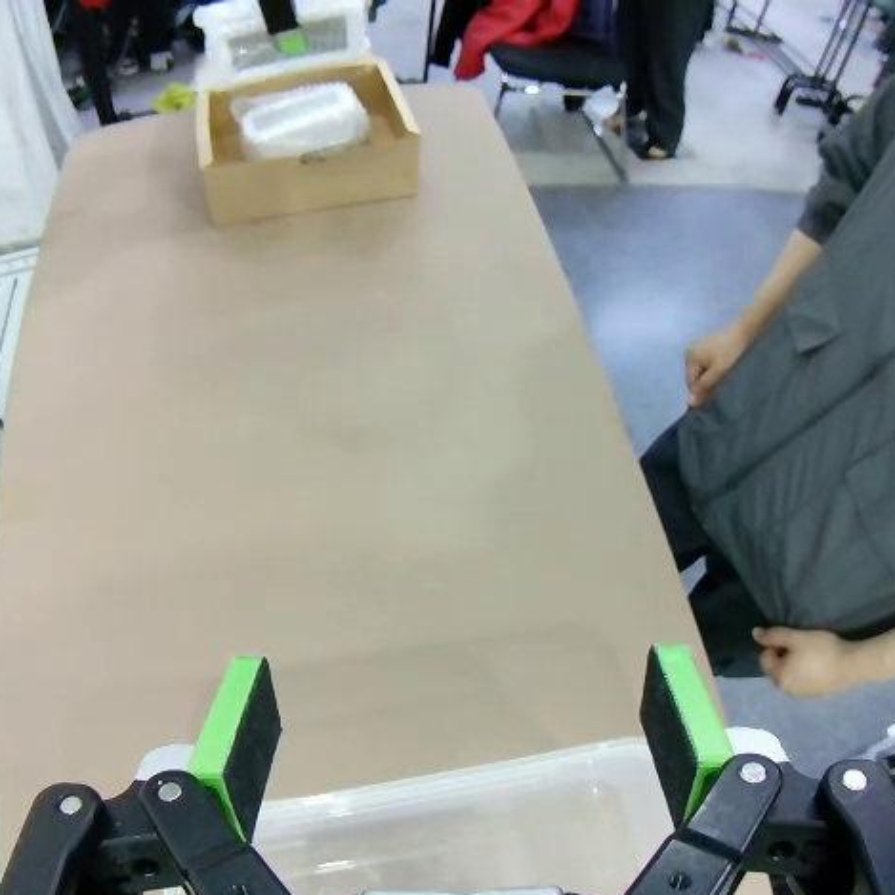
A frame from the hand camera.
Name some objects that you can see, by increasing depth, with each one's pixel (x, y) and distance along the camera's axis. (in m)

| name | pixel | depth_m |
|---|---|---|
| clear plastic package | [239, 44] | 0.529 |
| clear plastic package | [315, 119] | 0.746 |
| black chair | [582, 67] | 1.899 |

